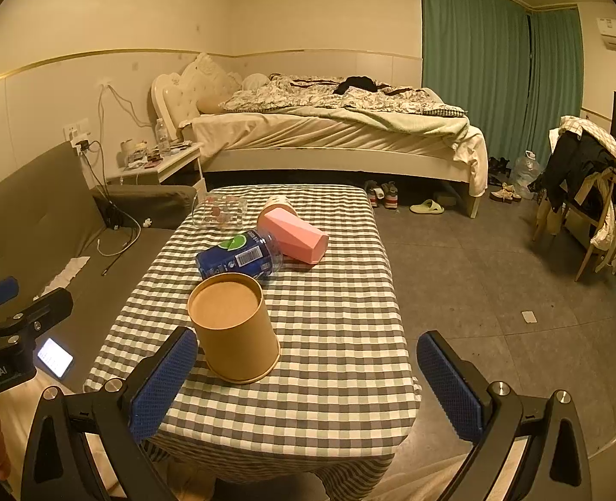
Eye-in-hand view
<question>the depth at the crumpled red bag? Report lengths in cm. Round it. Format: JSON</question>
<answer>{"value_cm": null}</answer>
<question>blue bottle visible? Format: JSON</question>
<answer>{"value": true}</answer>
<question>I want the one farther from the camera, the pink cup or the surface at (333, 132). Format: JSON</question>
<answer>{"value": "surface at (333, 132)"}</answer>
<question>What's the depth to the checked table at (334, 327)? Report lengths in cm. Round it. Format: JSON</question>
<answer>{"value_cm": 31}</answer>
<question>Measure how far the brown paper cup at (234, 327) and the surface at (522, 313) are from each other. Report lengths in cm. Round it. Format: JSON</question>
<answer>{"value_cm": 125}</answer>
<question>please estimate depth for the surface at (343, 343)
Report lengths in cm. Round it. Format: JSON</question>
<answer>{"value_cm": 29}</answer>
